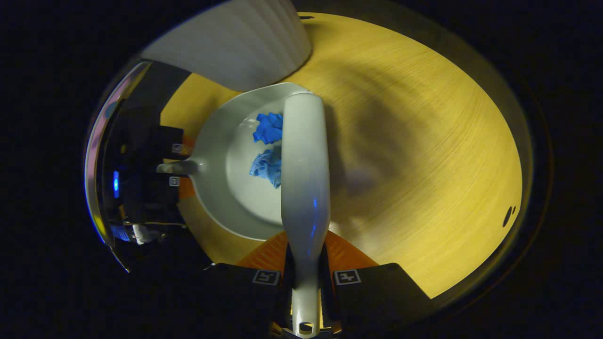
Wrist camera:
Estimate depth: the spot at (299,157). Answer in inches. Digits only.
4.4
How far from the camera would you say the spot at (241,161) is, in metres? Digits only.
0.216
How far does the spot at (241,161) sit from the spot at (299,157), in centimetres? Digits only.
13.8
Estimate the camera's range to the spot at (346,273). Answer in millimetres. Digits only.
66
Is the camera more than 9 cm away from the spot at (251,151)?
Yep
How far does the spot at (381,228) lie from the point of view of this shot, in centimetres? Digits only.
15.3
